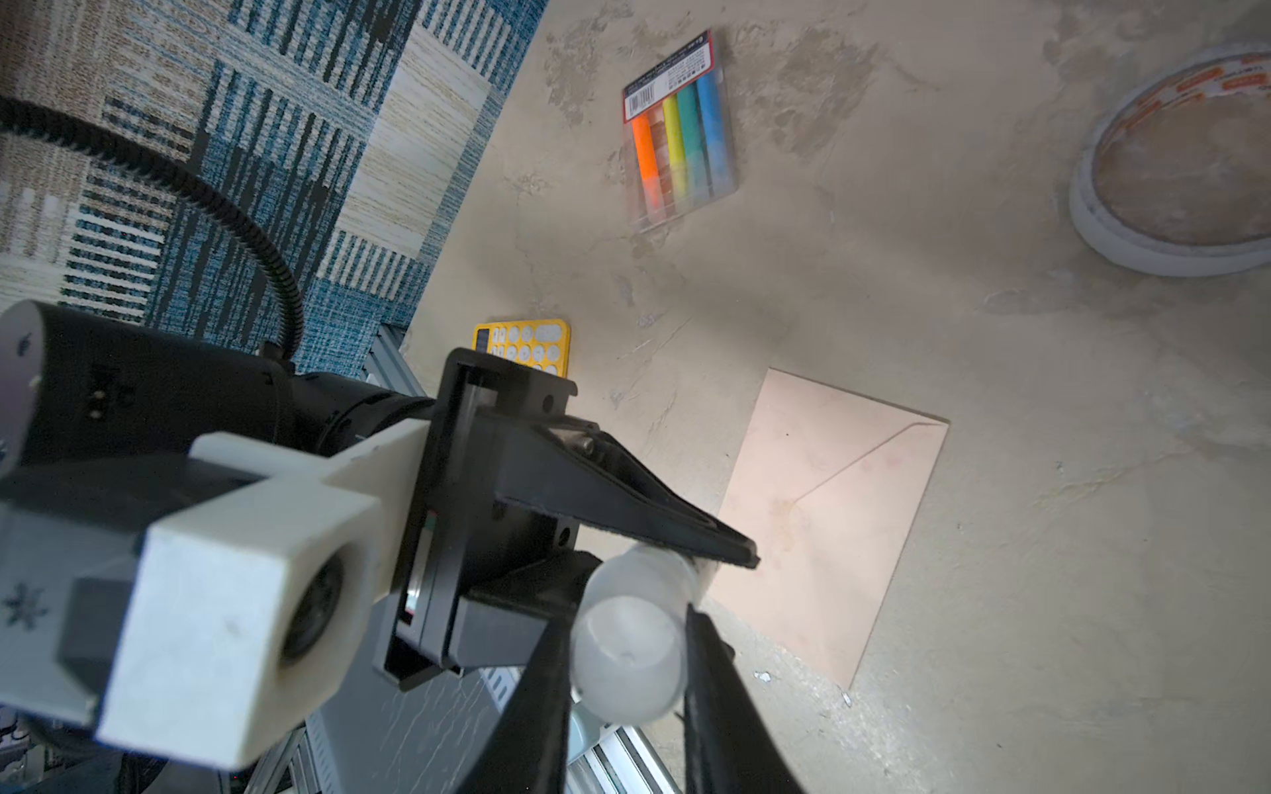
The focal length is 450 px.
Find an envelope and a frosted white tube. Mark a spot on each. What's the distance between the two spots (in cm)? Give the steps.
Envelope: at (836, 458), depth ≈ 28.8 cm
Frosted white tube: at (629, 665), depth ≈ 8.8 cm
Gap in the image plane ≈ 13.4 cm
Depth gap = 28.8 − 8.8 = 20.0 cm
Straight-line distance = √(gap in the image plane² + depth gap²) = √(13.4² + 20.0²) = 24.1 cm
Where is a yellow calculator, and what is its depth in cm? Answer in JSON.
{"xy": [531, 343], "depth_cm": 46.0}
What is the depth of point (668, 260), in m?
0.388
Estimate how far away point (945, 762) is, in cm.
24.1
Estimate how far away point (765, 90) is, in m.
0.353
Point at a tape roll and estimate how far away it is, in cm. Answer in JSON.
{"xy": [1136, 252], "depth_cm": 20.9}
